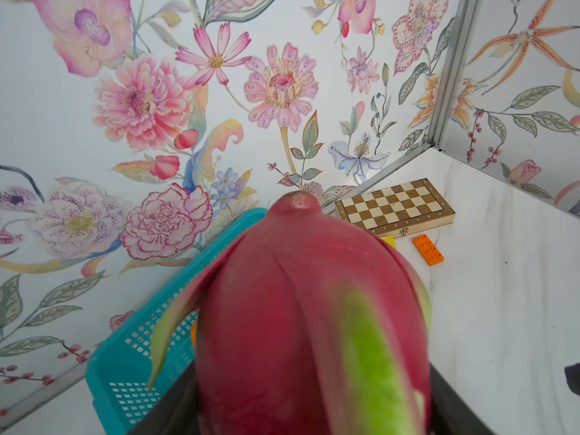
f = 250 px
Question: please estimate depth for point (207, 395)
Round it. Say it as you would aloud.
Answer: seven centimetres

Question: Kindly provide the distance between point (153, 123) and point (47, 236). Round it. Say it as you would aloud.
Answer: twenty-one centimetres

Question: Now find how far point (207, 395) is from point (190, 220). Round it. Say it as you would aloud.
Answer: forty-five centimetres

